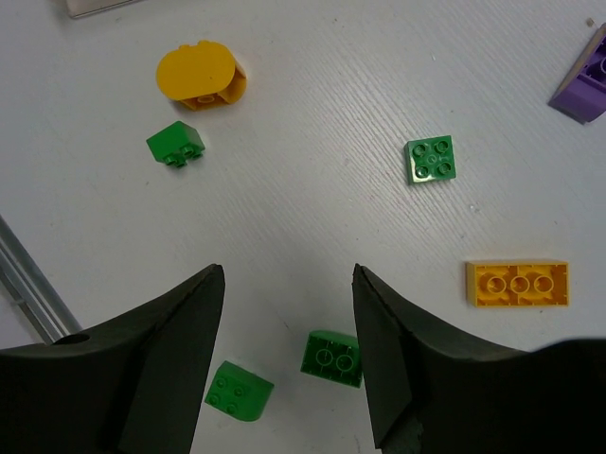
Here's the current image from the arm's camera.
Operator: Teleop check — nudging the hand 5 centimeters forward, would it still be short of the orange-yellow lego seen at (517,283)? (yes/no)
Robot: Yes
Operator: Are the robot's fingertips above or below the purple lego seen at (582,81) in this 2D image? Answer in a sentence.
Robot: The robot's fingertips appear below the purple lego seen at (582,81) in the 2D image.
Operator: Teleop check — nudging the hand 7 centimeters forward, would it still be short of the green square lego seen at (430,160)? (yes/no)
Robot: Yes
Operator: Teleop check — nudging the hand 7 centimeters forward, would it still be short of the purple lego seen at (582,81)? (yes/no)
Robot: Yes
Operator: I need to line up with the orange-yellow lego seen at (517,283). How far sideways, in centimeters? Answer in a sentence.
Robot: The left/right gap between the gripper fingers and the orange-yellow lego seen at (517,283) measures 16.3 centimeters right.
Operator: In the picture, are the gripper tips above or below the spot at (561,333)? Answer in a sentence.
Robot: In the picture, the gripper tips are above the spot at (561,333).
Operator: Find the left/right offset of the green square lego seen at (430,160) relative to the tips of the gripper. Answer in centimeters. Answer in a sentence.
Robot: The left/right gap between the gripper fingers and the green square lego seen at (430,160) measures 9.8 centimeters right.
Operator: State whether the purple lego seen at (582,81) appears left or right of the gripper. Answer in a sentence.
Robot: To grasp the purple lego seen at (582,81), the jaws have to slide right.
